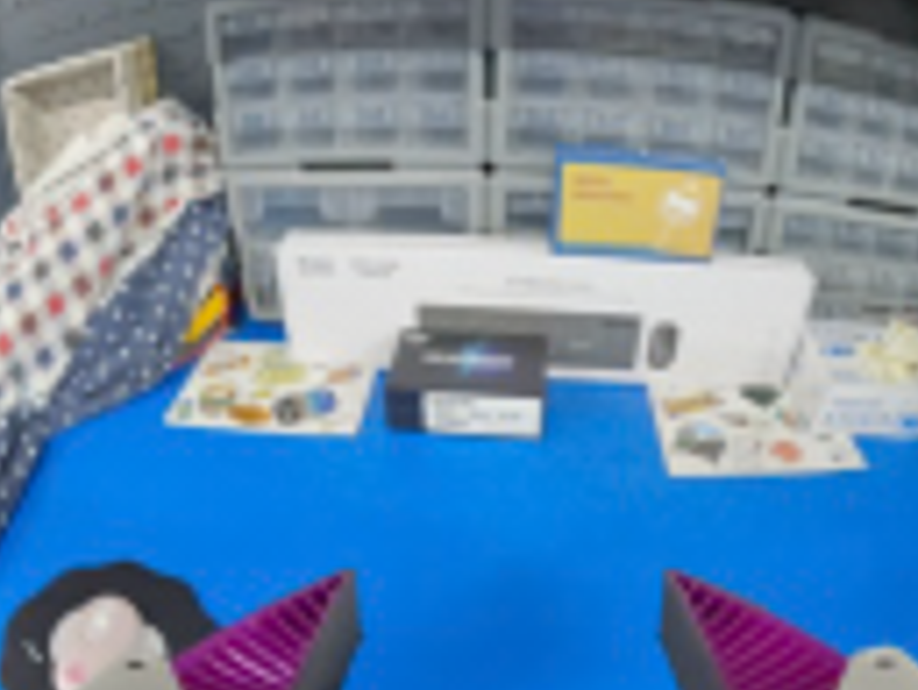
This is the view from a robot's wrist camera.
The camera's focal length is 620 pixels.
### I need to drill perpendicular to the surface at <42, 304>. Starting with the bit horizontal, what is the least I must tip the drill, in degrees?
21

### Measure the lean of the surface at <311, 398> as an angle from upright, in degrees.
88

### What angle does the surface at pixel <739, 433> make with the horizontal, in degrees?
1

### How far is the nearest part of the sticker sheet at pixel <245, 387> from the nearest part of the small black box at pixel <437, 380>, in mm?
38

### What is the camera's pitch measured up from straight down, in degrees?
56

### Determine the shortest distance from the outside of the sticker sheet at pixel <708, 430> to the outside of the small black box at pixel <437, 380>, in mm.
109

